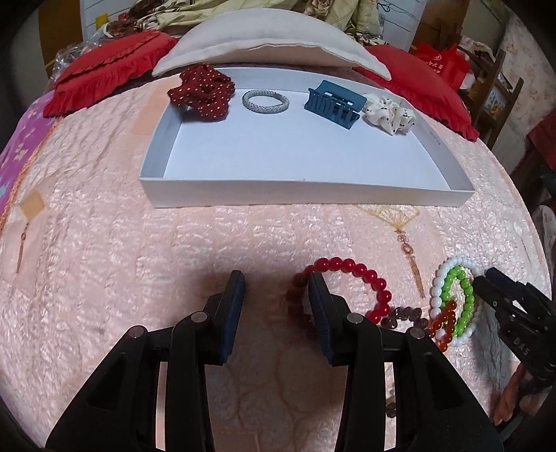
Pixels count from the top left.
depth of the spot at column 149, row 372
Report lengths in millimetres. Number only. 54
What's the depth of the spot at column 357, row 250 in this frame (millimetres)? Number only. 147
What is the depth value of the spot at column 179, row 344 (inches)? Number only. 2.4
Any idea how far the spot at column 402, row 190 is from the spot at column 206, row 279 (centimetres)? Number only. 16.3
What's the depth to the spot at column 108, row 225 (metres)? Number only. 0.129
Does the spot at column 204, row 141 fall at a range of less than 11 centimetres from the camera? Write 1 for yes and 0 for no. 0
